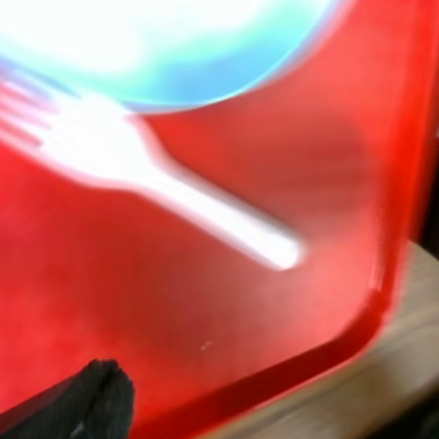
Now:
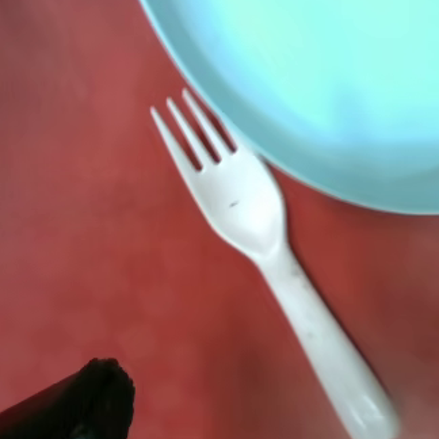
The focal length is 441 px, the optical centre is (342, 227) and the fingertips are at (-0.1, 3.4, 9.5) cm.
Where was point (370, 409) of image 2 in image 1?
[281, 241]
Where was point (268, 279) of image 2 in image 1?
[161, 194]
